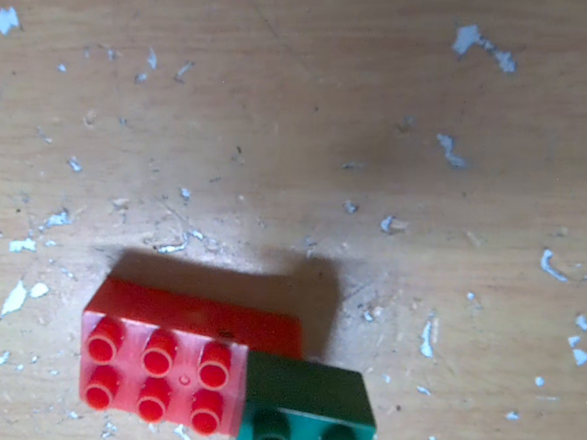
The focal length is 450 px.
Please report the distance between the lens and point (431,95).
122 millimeters

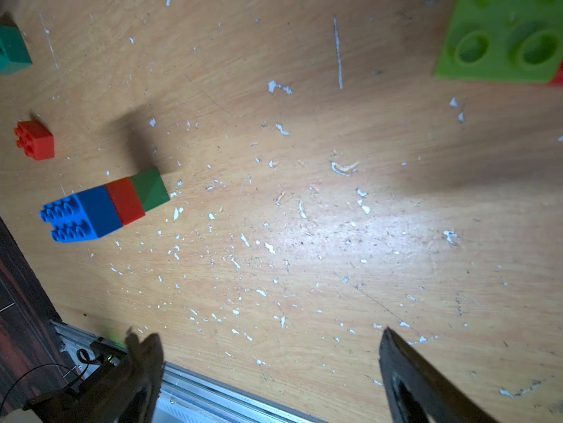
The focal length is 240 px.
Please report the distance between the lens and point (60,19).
195 millimeters

